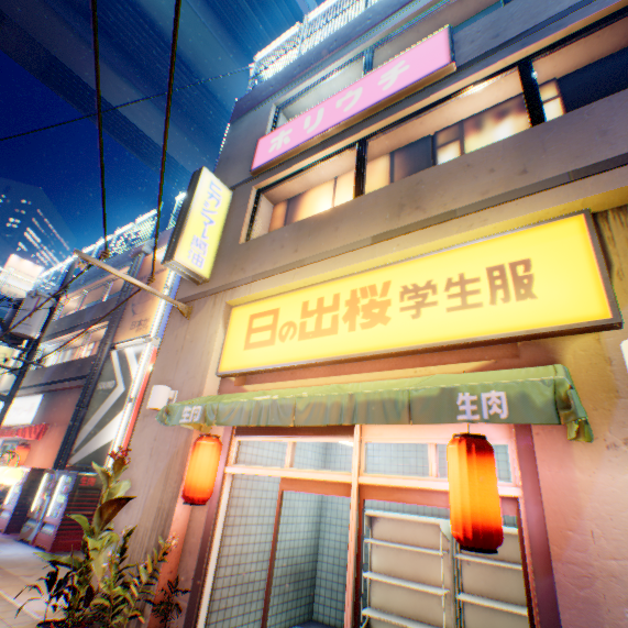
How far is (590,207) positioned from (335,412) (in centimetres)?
362

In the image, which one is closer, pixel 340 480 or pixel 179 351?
pixel 340 480

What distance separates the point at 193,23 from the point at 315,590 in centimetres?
2555

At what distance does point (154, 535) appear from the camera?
5344 millimetres

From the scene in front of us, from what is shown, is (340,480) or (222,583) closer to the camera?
(340,480)

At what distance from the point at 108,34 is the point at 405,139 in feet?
82.0

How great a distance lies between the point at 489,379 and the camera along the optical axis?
11.1 feet

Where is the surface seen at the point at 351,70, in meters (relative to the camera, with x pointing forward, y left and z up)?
(8.57, -0.91, 5.82)

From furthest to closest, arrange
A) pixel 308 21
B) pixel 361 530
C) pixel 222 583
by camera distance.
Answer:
pixel 308 21 > pixel 222 583 > pixel 361 530

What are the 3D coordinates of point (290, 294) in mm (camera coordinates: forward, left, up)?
(6071, 387, 335)

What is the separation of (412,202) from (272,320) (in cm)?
293

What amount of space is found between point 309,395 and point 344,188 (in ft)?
16.1

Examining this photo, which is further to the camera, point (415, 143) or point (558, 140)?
point (415, 143)

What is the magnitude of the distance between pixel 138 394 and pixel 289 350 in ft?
31.2

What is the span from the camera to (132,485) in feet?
20.2

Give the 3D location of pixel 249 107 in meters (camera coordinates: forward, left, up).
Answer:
(10.37, 1.85, 5.93)

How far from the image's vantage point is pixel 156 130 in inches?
1020

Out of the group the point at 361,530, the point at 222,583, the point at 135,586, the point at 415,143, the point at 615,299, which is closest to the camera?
the point at 615,299

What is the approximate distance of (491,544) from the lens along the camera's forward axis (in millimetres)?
2911

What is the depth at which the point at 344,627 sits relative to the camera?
11.7 feet

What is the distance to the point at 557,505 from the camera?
3.01 meters

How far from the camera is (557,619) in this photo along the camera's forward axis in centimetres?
271

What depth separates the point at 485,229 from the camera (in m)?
4.34
